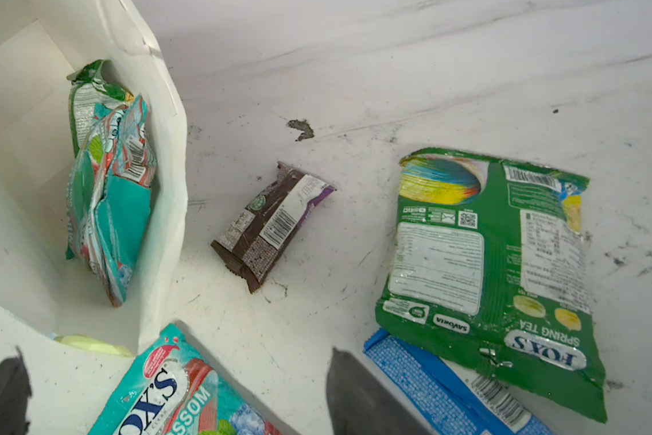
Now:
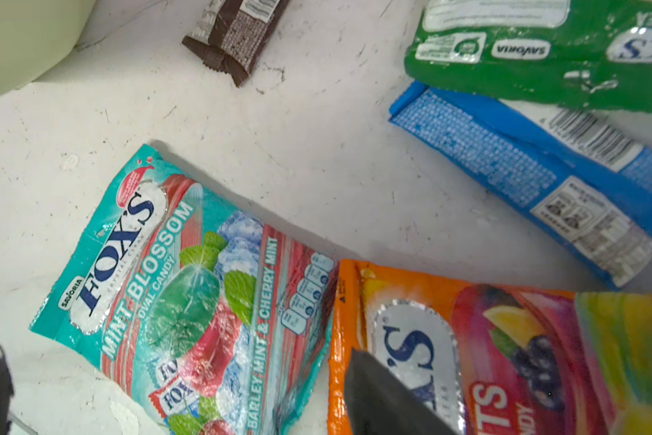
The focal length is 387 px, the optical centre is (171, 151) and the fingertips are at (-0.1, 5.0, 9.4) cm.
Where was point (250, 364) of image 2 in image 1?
out of view
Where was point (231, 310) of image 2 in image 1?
out of view
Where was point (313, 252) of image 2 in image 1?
out of view
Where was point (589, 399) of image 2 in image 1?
out of view
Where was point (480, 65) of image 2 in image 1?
[425, 327]
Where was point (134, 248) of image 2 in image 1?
[157, 421]
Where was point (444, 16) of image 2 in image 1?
[402, 285]
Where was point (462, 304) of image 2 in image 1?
out of view
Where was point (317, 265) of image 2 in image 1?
out of view
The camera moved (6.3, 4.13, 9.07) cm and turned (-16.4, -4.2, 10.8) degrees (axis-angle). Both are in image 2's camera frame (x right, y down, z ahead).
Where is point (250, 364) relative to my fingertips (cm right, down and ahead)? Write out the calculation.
Same point in image 1: out of view, so can't triangulate
Depth by eye ≈ 19.9 cm
Right of the camera ≈ 4.0 cm
Down from the camera ≈ 10.3 cm
From the fingertips = (right, down, depth) - fingertips = (4.0, 10.3, 19.9) - (-0.1, 5.0, 9.4) = (4.1, 5.3, 10.5) cm
Is that point where the fingertips would close? no
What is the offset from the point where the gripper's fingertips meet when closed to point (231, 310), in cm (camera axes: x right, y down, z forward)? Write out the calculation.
Same point in image 1: out of view, so can't triangulate
Depth by eye ≈ 20.7 cm
Right of the camera ≈ 3.2 cm
Down from the camera ≈ 7.9 cm
From the fingertips = (right, down, depth) - fingertips = (3.2, 7.9, 20.7) - (-0.1, 5.0, 9.4) = (3.3, 2.9, 11.3) cm
Is that point where the fingertips would close? no
